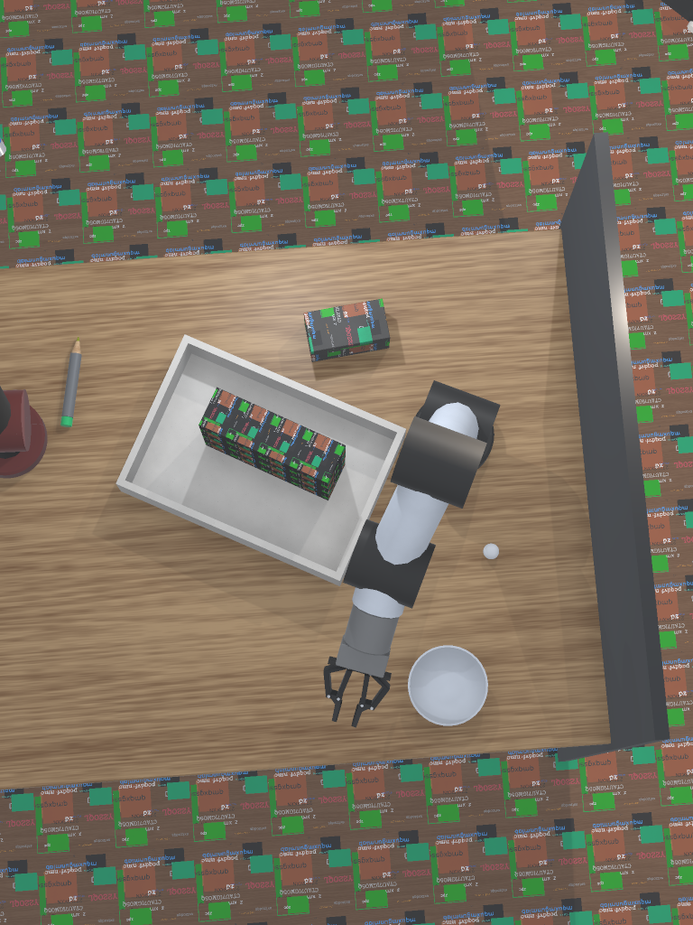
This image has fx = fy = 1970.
Can you estimate how far the bowl @ <448, 686> is from the marker @ <71, 386>?
[A] 0.41 m
[B] 0.76 m
[C] 0.22 m
Answer: B
Can you estimate how far the box @ <346, 330> is from the ball @ <491, 551>?
[A] 0.28 m
[B] 0.92 m
[C] 0.62 m
[D] 0.42 m
Answer: D
Can you estimate how far point <449, 625> is from point <393, 917>?
[A] 0.92 m
[B] 0.43 m
Answer: A
Can you estimate how far point <64, 125> is from point <96, 374>?
[A] 2.19 m
[B] 0.51 m
[C] 1.05 m
[D] 4.55 m
Answer: C
Can you estimate how far point <451, 662> is from point <152, 502>?
[A] 0.53 m
[B] 2.50 m
[C] 0.25 m
[D] 1.15 m
Answer: A
Range to the bowl @ <448, 686>?
[A] 2.14 m
[B] 3.08 m
Answer: B
